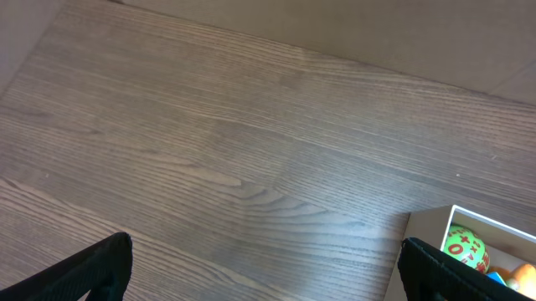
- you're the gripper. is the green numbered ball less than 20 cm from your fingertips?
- No
